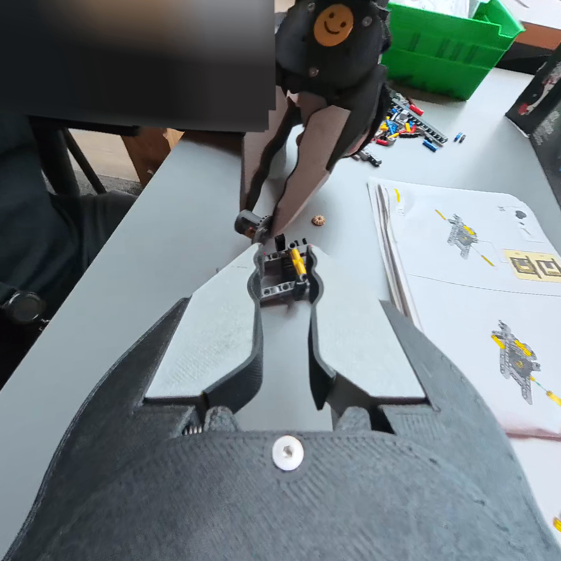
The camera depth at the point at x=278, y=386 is 7 in.
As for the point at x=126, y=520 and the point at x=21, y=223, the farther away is the point at x=21, y=223.
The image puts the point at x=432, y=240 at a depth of 11 in.
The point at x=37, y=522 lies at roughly 2 in from the camera.
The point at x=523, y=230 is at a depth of 12 in.
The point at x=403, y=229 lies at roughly 11 in from the camera.
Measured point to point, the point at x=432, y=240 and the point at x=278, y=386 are 9 in apart.
